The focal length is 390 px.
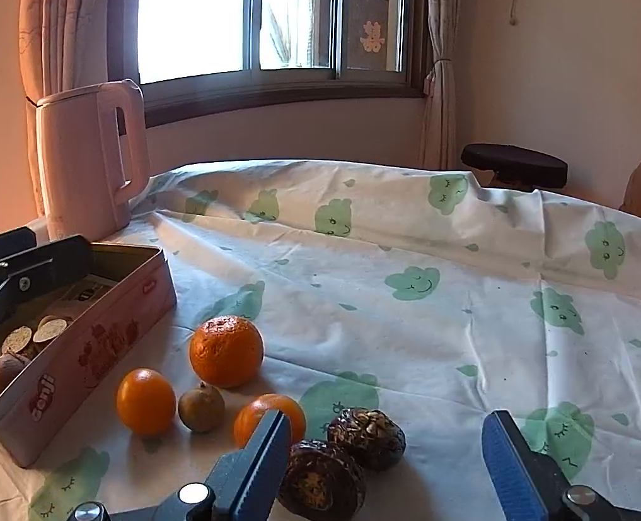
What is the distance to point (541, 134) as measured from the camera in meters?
2.032

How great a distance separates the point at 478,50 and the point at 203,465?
2677 mm

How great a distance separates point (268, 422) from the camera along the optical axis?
0.104m

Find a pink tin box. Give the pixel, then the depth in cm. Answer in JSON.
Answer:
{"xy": [91, 349], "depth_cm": 22.4}

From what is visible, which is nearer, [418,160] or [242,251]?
[242,251]

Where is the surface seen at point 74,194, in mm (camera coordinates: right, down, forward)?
(-338, -100, 446)

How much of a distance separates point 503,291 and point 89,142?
51.9 cm

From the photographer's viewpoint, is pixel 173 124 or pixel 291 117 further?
pixel 291 117

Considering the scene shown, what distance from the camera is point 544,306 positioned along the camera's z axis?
10.80 inches

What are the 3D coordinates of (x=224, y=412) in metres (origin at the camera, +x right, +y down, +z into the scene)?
(-0.054, 0.079, 0.193)

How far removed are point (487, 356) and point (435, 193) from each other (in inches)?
8.37

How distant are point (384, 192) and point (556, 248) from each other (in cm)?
18.8

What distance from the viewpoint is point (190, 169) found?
53.6 centimetres

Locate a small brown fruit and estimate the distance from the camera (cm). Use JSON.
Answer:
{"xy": [201, 405], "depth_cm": 18.4}

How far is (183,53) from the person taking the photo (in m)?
1.257

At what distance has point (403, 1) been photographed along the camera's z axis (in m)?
1.907

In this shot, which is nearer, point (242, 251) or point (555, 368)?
point (555, 368)

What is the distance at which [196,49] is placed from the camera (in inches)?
50.73

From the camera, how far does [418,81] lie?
7.051ft
